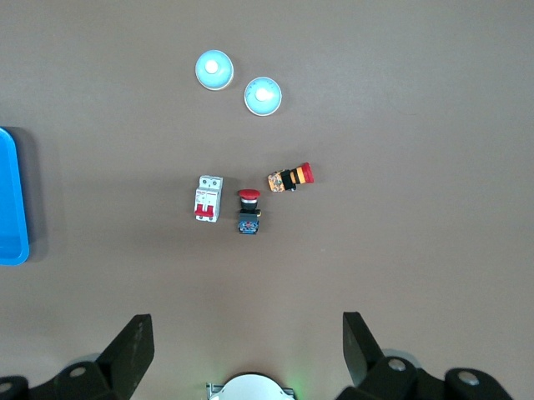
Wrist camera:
Operator: How far laterally do the gripper fingers have to travel to be aligned with the round glossy blue bell at pixel x=214, y=68? Give it in cm. Reply in plain English.
Robot: It comes to 7.3 cm to the left.
Operator: How far ahead, along the approach direction, is the round glossy blue bell at pixel x=214, y=68 from the gripper fingers? Give it in cm. Reply in plain English.
Robot: About 37.9 cm, forward only.
